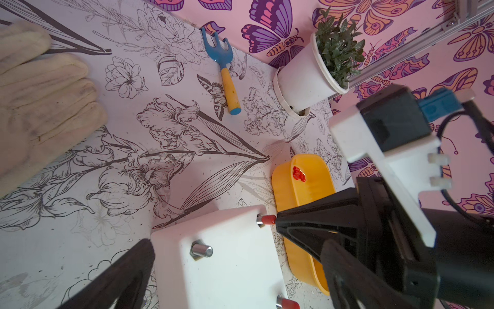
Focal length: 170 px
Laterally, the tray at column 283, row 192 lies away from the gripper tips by 4 inches right.
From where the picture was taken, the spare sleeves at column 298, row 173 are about 18 inches away.
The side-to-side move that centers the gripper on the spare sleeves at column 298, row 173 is 6 inches right.
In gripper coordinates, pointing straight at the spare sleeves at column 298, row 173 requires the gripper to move down.
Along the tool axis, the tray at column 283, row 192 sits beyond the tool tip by 9 inches.
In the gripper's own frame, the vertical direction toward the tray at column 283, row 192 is down.
